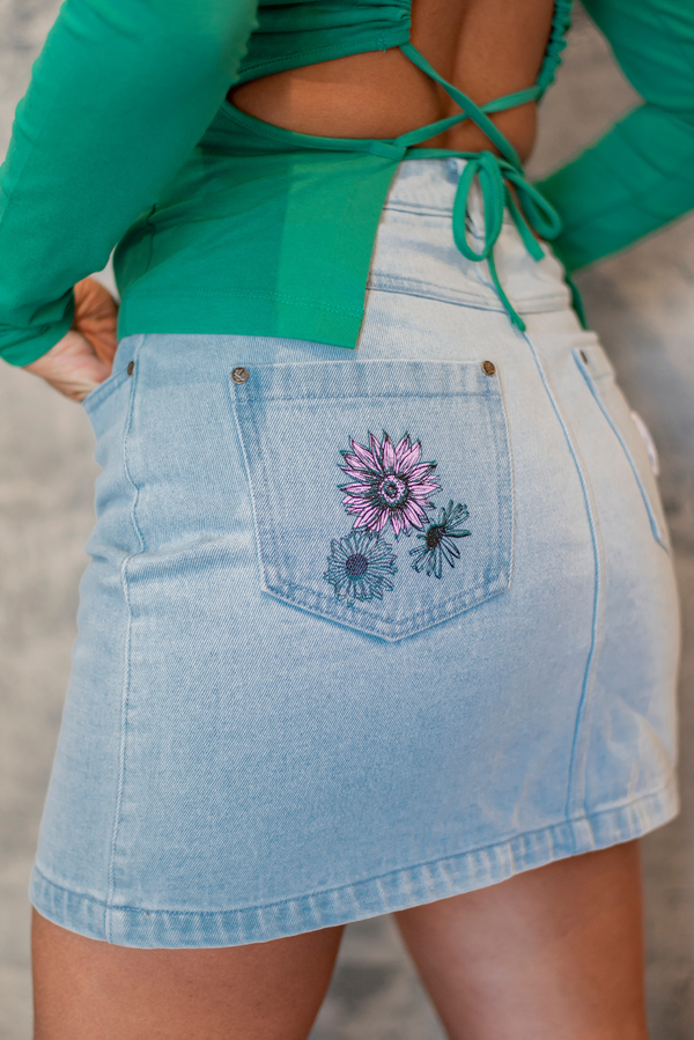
Input: How much distance separates the camera from the skirt hem located at <357, 892>? Round it.
Output: 64 cm
Input: Which is the far one, the denim skirt located at <361, 610> or the green fabric tie located at <487, 177>?
Output: the green fabric tie
Input: What depth would a depth sensor at the camera report for the back pocket located at <378, 487>? Round it.
Output: 62 cm
Input: Tell me the distance from the camera to the surface at <376, 147>. Round it.
Output: 67 cm
Input: What distance is the surface at <124, 104> from the camera at? Round it.
Output: 56 cm
Input: Please tell me the depth of the surface at <412, 5> as seen from the camera. Round it.
Output: 66 cm
Input: Is the surface at <621, 537> more than 100 cm from where the picture was taken?
Output: no
